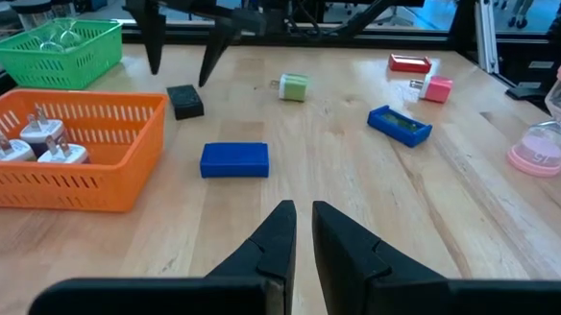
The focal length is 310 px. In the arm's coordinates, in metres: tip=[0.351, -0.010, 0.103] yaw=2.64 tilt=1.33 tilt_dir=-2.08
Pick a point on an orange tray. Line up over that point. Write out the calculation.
Orange tray: pixel (108, 177)
Going straight down, the gripper lands: below the picture
Gap right in the picture ≈ -0.123 m
Gap up in the picture ≈ 0.090 m
Picture right, in the arm's axes = (cos(yaw), sin(yaw)) = (cos(2.64), sin(2.64)) = (-0.877, 0.481)
Picture up, in the arm's axes = (-sin(yaw), cos(yaw)) = (-0.481, -0.877)
Move = gap right × picture right + gap up × picture up = -0.123 × (-0.877, 0.481) + 0.090 × (-0.481, -0.877) = (0.065, -0.138) m
Goal = tip + move = (0.351, -0.010) + (0.065, -0.138) = (0.416, -0.148) m
Distance to move = √(0.065² + (-0.138)²) = 0.153 m
Lined up before moving (within 0.02 m)? 0.153 ≥ 0.02, so no
